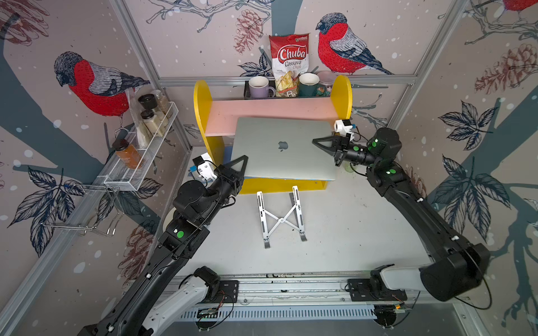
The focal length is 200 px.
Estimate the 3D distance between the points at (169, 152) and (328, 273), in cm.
98.5
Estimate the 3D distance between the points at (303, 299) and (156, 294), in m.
0.52
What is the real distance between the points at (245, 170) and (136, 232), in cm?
60.1
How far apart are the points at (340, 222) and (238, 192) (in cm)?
56.6
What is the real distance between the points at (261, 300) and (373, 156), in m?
0.63
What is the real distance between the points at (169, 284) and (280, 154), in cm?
41.6
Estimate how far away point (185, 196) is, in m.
0.43
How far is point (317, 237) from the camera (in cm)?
88.1
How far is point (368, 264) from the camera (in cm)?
81.9
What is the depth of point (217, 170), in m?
0.52
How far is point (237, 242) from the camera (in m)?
0.86
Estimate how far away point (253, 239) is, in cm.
88.1
